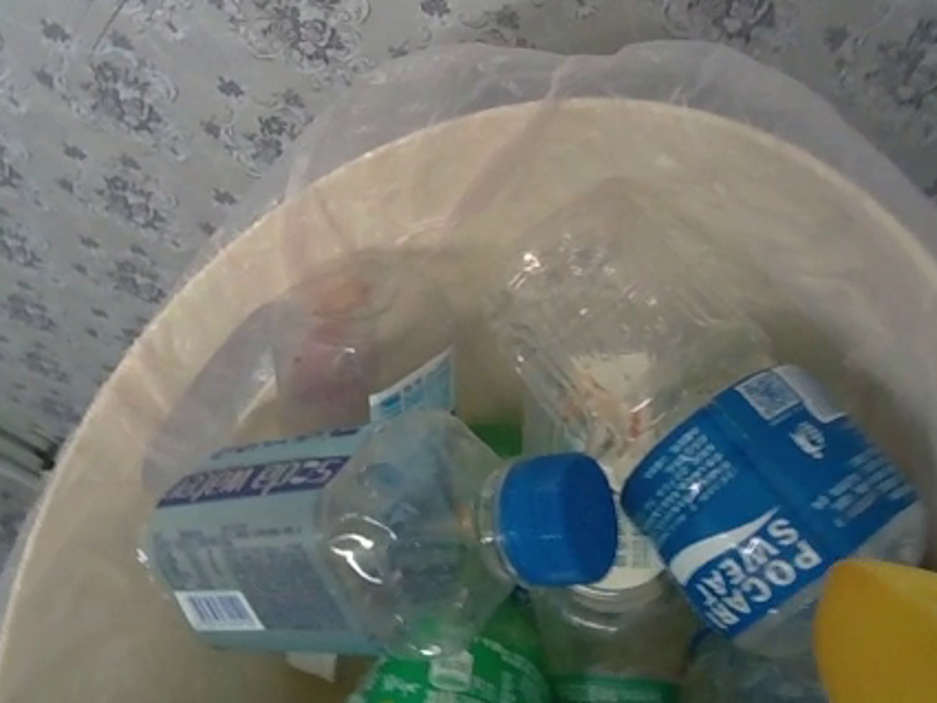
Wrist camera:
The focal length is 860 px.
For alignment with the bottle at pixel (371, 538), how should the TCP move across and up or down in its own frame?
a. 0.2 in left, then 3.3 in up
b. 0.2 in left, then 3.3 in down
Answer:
b
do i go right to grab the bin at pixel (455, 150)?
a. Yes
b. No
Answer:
a
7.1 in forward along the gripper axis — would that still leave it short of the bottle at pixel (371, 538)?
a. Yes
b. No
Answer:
b
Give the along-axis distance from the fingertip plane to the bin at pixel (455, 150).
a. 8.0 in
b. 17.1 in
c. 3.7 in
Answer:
a
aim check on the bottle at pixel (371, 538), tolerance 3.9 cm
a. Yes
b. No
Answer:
b
